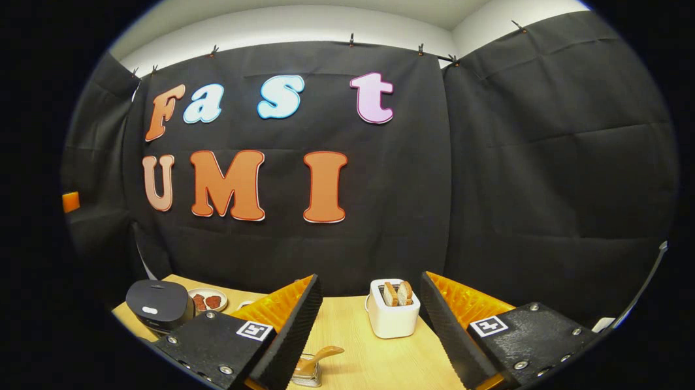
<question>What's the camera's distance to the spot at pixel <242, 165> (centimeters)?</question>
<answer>76.8</answer>
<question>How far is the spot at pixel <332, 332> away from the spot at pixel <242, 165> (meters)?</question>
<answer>0.774</answer>
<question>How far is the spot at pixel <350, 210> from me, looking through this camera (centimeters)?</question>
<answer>83.0</answer>
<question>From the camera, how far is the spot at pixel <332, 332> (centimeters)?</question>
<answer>54.0</answer>
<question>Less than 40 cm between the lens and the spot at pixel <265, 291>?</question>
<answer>Nope</answer>
